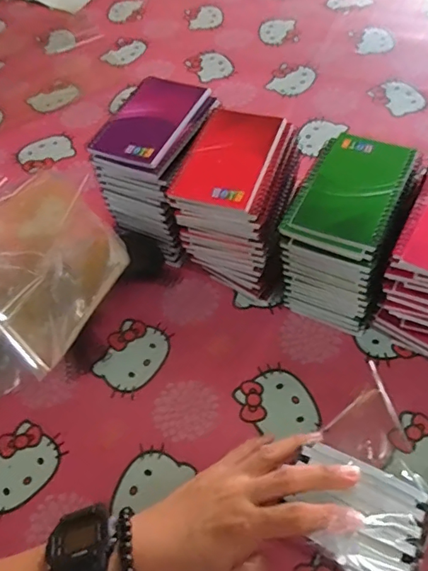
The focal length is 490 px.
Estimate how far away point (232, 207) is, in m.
0.496
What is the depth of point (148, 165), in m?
0.534
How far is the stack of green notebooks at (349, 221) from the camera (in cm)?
51.8
